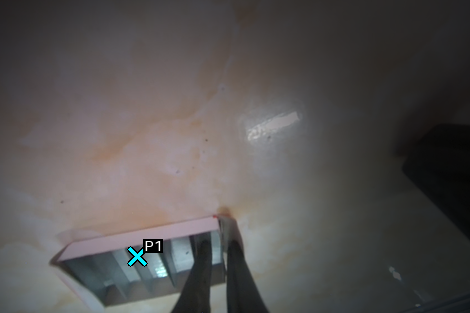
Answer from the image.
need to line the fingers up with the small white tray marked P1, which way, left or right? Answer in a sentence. For the small white tray marked P1, it's left.
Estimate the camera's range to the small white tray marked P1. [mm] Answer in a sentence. It's 88 millimeters away.
